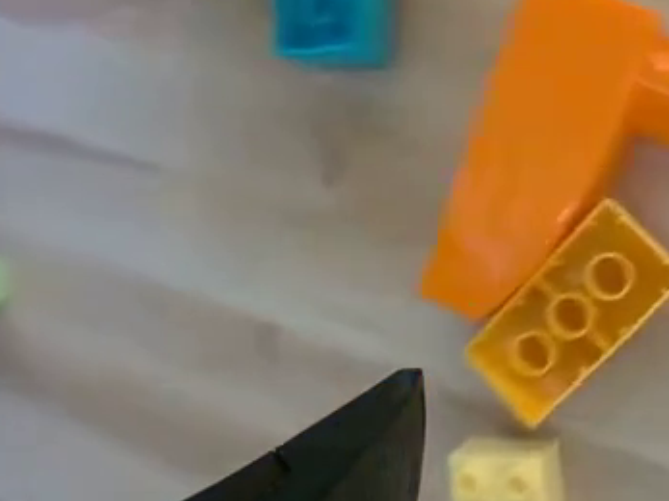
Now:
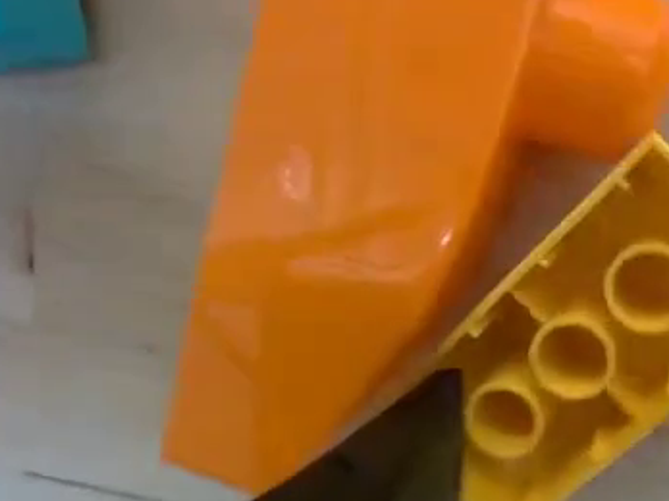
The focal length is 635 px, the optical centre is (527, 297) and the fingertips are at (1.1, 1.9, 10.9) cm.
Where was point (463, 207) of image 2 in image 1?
[585, 184]
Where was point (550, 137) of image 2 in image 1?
[649, 134]
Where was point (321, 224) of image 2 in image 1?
[498, 208]
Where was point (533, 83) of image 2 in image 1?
[637, 103]
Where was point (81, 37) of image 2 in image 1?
[386, 52]
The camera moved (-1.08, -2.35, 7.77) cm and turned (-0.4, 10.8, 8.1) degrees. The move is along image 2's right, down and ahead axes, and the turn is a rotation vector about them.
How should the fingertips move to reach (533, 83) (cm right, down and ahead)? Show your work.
In image 1: (637, 103)
Lens distortion: small
With the camera's turn undone = (637, 103) rotated by (0.4, -10.8, -8.1) degrees = (488, 95)
Parallax in x = 488 - 533 = -45 px
Pixels from centre = 488 - 527 = -39 px
Depth = (focal length * move right - pixels from centre * move ahead) / parallax = (635 * (-1.08) - (-39) * 7.77) / (-45) = (-685.8 - (-303.03)) / (-45) = -382.77 / (-45) = 8.5 cm
Right of the camera = (x - centre x) * depth / focal length = (533 - 527) * 8.5 / 635 = 0.1 cm
Down from the camera = (y - centre y) * depth / focal length = (83 - 297) * 8.5 / 635 = -2.9 cm
Offset = (right, down, depth) - fingertips = (0.1, -2.9, 8.5) - (1.1, 1.9, 10.9) = (-1.0, -4.8, -2.4) cm
Is that point where the fingertips would close? no
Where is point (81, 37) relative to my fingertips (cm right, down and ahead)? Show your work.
In image 1: (386, 52)
Lens distortion: small
With the camera's turn undone = (386, 52) rotated by (0.4, -10.8, -8.1) degrees = (216, 63)
Parallax in x = 216 - 81 = 135 px
Pixels from centre = 216 - 527 = -311 px
Depth = (focal length * move right - pixels from centre * move ahead) / parallax = (635 * (-1.08) - (-311) * 7.77) / 135 = (-685.8 - (-2416.47)) / 135 = 1730.67 / 135 = 12.8 cm
Right of the camera = (x - centre x) * depth / focal length = (81 - 527) * 12.8 / 635 = -9.0 cm
Down from the camera = (y - centre y) * depth / focal length = (37 - 297) * 12.8 / 635 = -5.2 cm
Offset = (right, down, depth) - fingertips = (-9.0, -5.2, 12.8) - (1.1, 1.9, 10.9) = (-10.1, -7.1, 1.9) cm
Is that point where the fingertips would close? no
